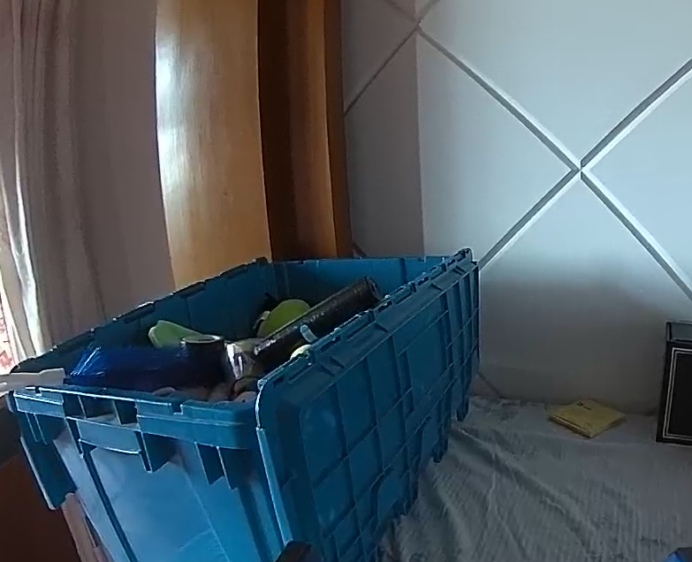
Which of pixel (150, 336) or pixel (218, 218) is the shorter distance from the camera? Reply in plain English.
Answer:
pixel (150, 336)
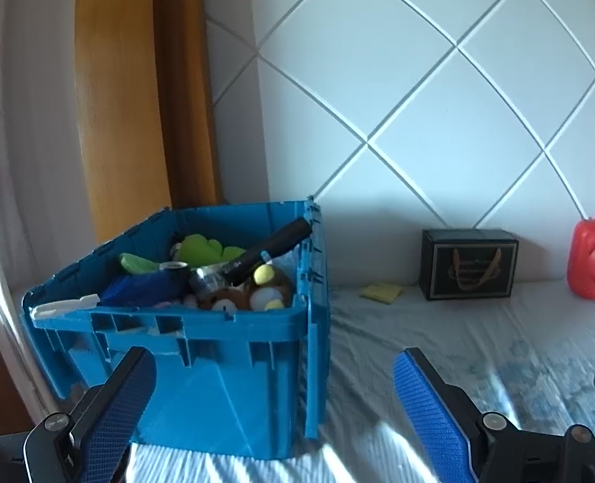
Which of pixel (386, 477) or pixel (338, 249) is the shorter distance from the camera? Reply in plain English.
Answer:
pixel (386, 477)
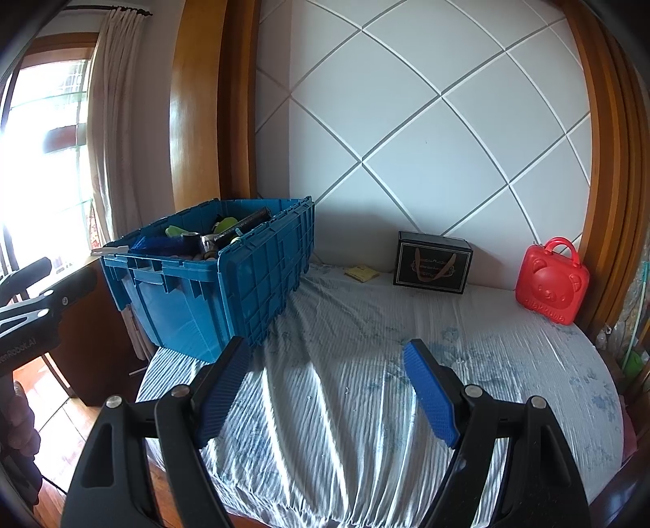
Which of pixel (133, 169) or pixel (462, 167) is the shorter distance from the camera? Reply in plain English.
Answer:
pixel (462, 167)
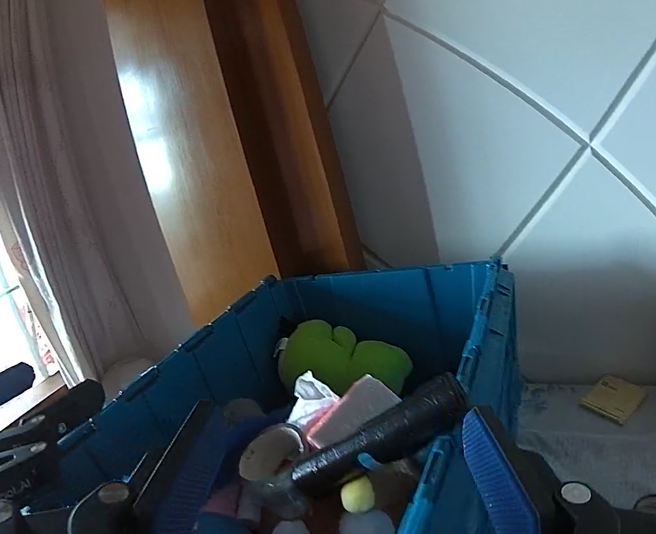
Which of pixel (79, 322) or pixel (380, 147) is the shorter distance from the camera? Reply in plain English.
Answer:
pixel (380, 147)
